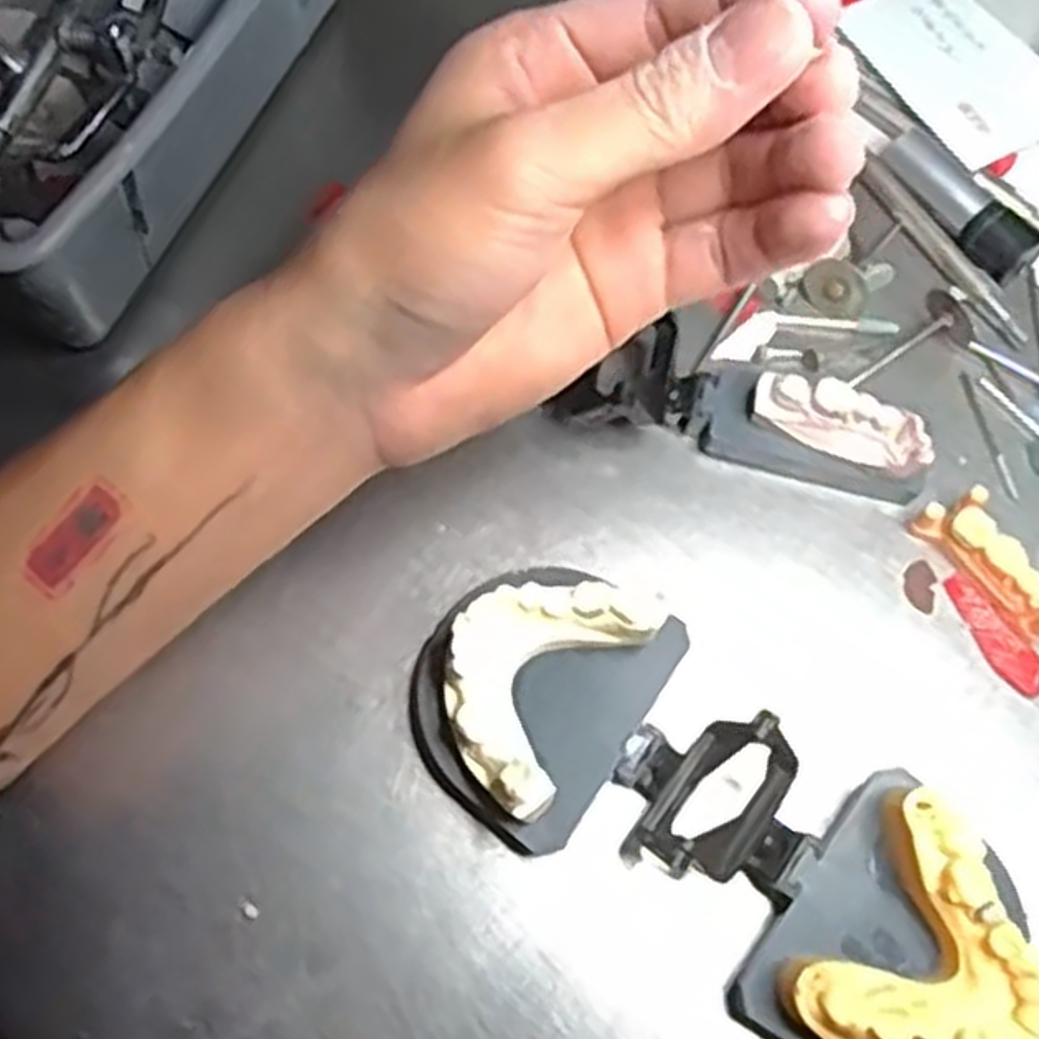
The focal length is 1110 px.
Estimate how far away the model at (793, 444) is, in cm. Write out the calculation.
Edge pixels: (692, 398), (934, 457)
Real size ≈ 7.3 cm
Size in the image = sqrt((934 - 692)^2 + (457 - 398)^2) = 249 px
Depth = focal length * real size / size in the image = 1110 * 7.3 / 249 = 32.5 cm
